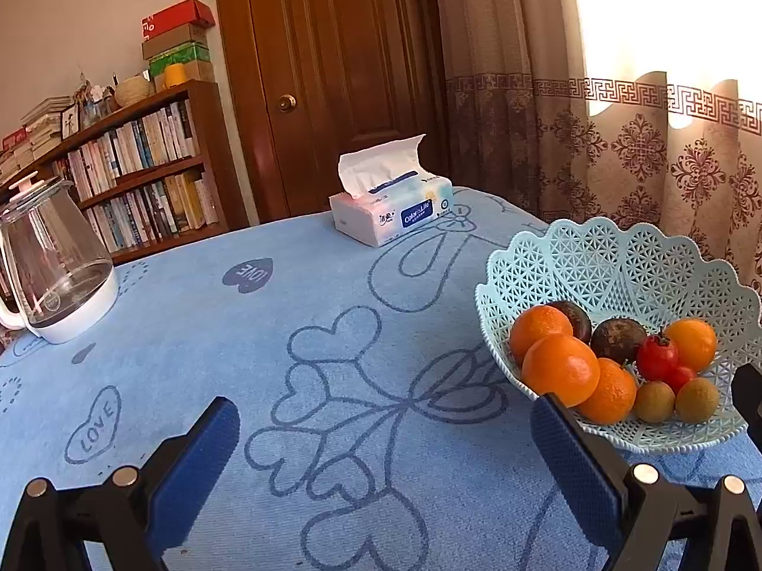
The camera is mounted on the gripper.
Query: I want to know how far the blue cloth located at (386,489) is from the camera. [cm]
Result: 17
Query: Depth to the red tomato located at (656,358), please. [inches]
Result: 7
